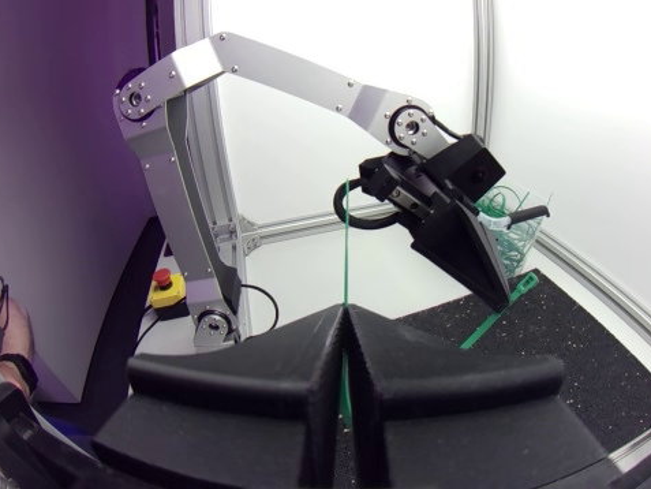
- Point [558, 101] — depth? In meters, please. Use a full sentence.
- The distance between the camera and point [558, 101] comes out to 0.501 m.
- Point [369, 71] — depth? In meters, please. Use a full sentence.
- The distance between the camera and point [369, 71] comes out to 0.651 m.
- Point [161, 179] — depth? In meters, please. Use a full sentence.
- The distance between the camera and point [161, 179] comes out to 0.299 m.
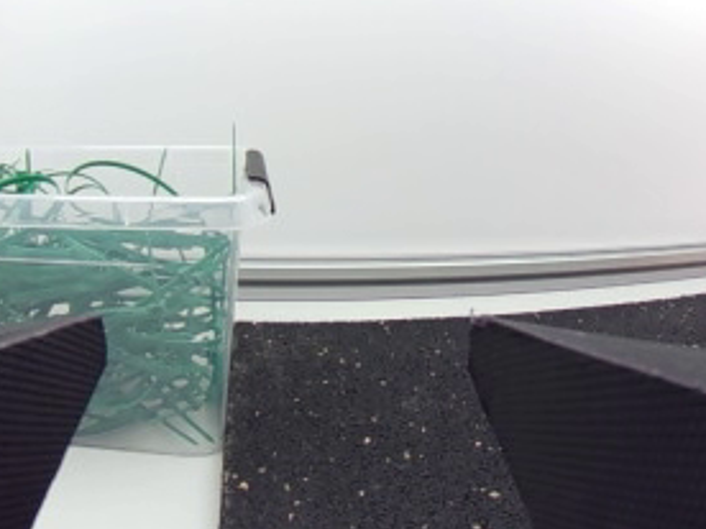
- Point [525, 121] — depth? In meters, please. Use a full sentence.
- The distance between the camera and point [525, 121] comes out to 0.640 m.
- Point [318, 405] — depth? In meters, please. Use a full sentence.
- The distance between the camera and point [318, 405] comes out to 0.404 m.
- Point [108, 453] — depth? In meters, please. Use a full sentence.
- The distance between the camera and point [108, 453] comes out to 0.342 m.
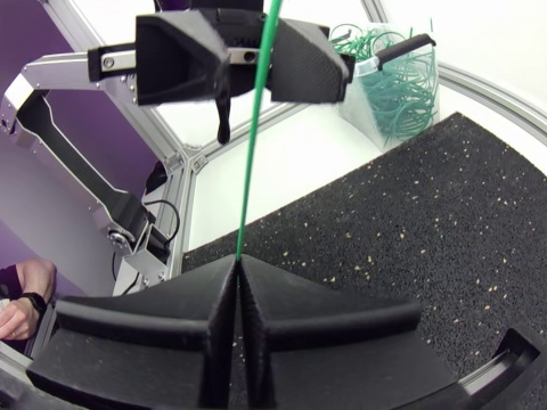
- Point [326, 228] — depth? In meters, please. Use a full sentence.
- The distance between the camera and point [326, 228] comes out to 0.359 m.
- Point [447, 320] — depth? In meters, please. Use a full sentence.
- The distance between the camera and point [447, 320] comes out to 0.198 m.
- Point [195, 181] — depth? In meters, please. Use a full sentence.
- The distance between the camera and point [195, 181] comes out to 0.683 m.
